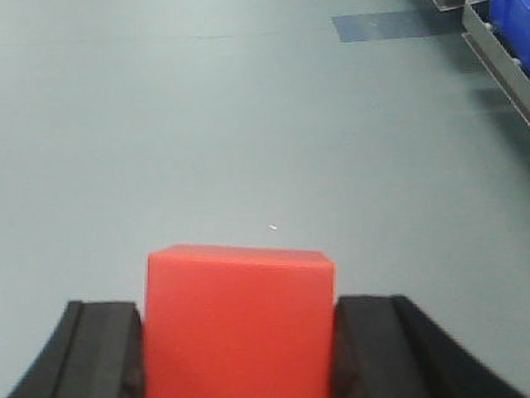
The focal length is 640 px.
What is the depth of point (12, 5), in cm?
198.0
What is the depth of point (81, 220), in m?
1.331
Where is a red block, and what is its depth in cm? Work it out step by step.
Pixel: (237, 318)
Opposite edges: (144, 346), (329, 355)
Size in pixels = sqrt((329 - 144)**2 + (355 - 346)**2) = 185 px
Actual size ~ 3.3 cm
Distance from the camera = focal length * actual size / size in pixels = 640 * 3.3 / 185 = 11.4 cm
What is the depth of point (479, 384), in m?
0.088
